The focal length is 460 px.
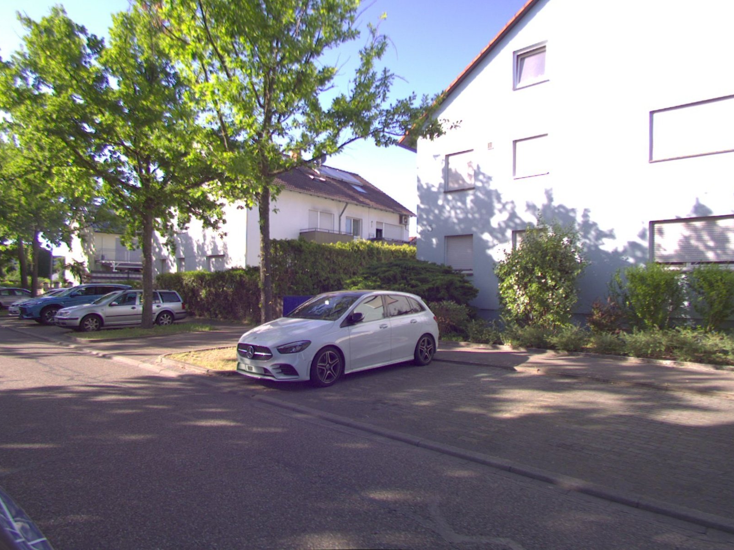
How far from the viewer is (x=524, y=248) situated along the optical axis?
12084 millimetres

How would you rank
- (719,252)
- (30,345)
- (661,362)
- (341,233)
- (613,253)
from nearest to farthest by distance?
(661,362) < (719,252) < (613,253) < (30,345) < (341,233)

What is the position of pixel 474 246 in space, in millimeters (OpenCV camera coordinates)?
(3477, -889, 14789)

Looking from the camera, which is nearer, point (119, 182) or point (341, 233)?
point (119, 182)

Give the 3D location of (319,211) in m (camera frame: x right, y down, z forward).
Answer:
(-2.87, -3.71, 27.30)

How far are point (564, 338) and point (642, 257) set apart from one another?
3515mm

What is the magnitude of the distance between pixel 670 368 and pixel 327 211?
21.6 meters

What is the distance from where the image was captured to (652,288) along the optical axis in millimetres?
10457

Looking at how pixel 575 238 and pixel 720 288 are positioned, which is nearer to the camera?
pixel 720 288

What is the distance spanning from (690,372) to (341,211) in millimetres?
22588

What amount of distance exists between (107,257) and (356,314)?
3873 cm

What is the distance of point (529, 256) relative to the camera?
11.7m

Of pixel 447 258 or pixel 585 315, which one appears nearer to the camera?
pixel 585 315

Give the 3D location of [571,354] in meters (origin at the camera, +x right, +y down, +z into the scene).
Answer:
(4.44, 1.68, 10.00)

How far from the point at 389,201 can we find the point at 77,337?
24.2 m

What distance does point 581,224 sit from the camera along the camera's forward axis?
12.7m

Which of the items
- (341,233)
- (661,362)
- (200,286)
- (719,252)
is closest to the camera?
(661,362)

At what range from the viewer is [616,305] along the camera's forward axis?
39.6 ft

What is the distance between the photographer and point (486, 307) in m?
14.5

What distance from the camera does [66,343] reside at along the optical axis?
13.3m

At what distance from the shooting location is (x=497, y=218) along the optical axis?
1431 centimetres

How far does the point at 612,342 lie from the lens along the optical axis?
31.5 ft

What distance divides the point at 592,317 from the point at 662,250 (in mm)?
2366
